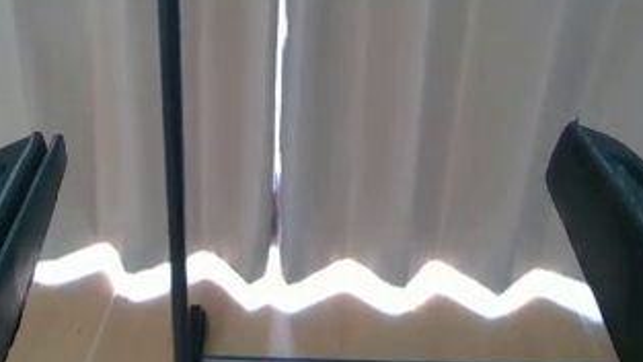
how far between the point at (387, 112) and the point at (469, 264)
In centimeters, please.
32.3 cm
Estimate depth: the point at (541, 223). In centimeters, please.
113.4 cm
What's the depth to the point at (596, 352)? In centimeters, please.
110.1 cm
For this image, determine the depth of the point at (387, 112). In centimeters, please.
103.7 cm
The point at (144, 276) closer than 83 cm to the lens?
no
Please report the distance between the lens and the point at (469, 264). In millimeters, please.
1175 mm
